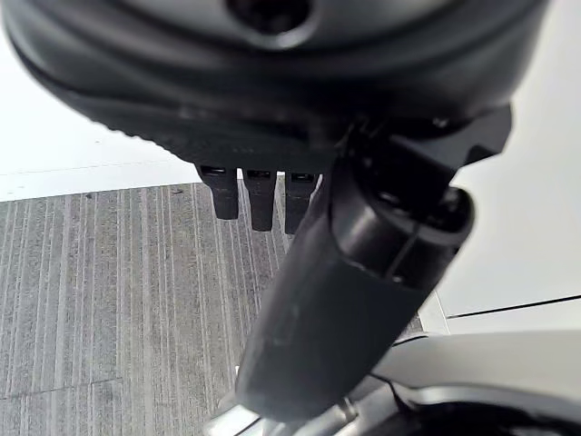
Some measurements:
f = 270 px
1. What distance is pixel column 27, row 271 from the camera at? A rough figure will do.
57 centimeters
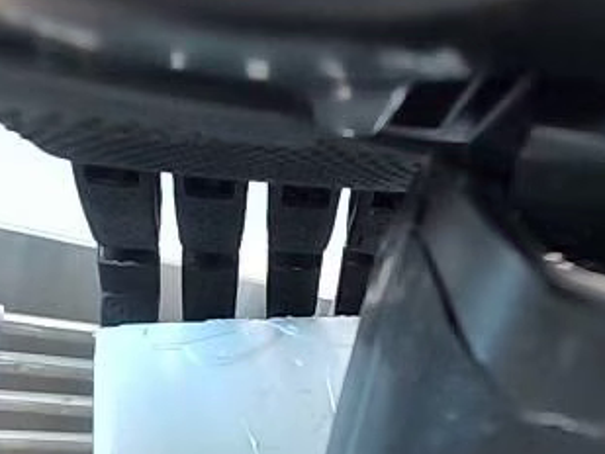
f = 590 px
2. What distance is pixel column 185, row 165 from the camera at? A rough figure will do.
9 centimeters
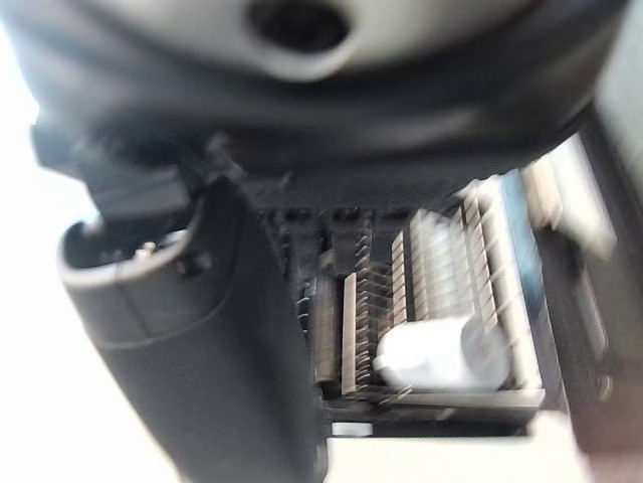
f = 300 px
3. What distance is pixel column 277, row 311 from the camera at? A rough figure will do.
6 centimeters
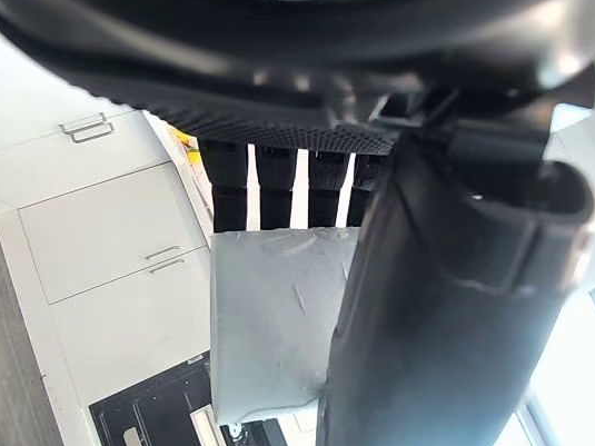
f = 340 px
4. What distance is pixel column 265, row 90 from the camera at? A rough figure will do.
5 centimeters
